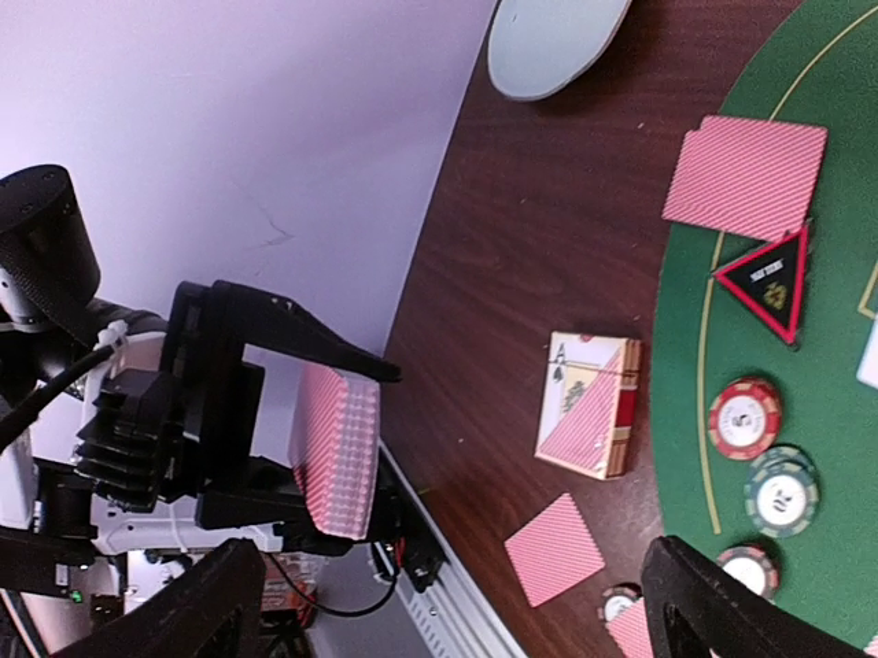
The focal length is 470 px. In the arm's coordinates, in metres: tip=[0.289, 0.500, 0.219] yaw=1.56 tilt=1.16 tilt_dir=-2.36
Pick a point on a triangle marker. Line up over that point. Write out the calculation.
Triangle marker: pixel (766, 280)
Spot straight below the gripper: (775, 483)
Offset right in the picture ≈ 0.012 m
Offset up in the picture ≈ 0.104 m
Picture right, in the arm's axes = (cos(yaw), sin(yaw)) = (cos(1.56), sin(1.56)) = (0.011, 1.000)
Picture up, in the arm's axes = (-sin(yaw), cos(yaw)) = (-1.000, 0.011)
Move = offset right × picture right + offset up × picture up = 0.012 × (0.011, 1.000) + 0.104 × (-1.000, 0.011) = (-0.104, 0.013) m
New position = tip + move = (0.289, 0.500) + (-0.104, 0.013) = (0.185, 0.513) m
Distance to move = √((-0.104)² + 0.013²) = 0.105 m
Already lined up (within 0.02 m)? 0.105 ≥ 0.02, so no
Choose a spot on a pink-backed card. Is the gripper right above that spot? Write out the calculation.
Pink-backed card: pixel (553, 551)
Spot straight below the gripper: (775, 483)
Offset right in the picture ≈ -0.175 m
Offset up in the picture ≈ -0.048 m
Picture right, in the arm's axes = (cos(yaw), sin(yaw)) = (cos(1.56), sin(1.56)) = (0.011, 1.000)
Picture up, in the arm's axes = (-sin(yaw), cos(yaw)) = (-1.000, 0.011)
Move = offset right × picture right + offset up × picture up = -0.175 × (0.011, 1.000) + (-0.048) × (-1.000, 0.011) = (0.046, -0.176) m
New position = tip + move = (0.289, 0.500) + (0.046, -0.176) = (0.335, 0.324) m
Distance to move = √(0.046² + (-0.176)²) = 0.182 m
Lined up (within 0.02 m)? 0.182 ≥ 0.02, so no
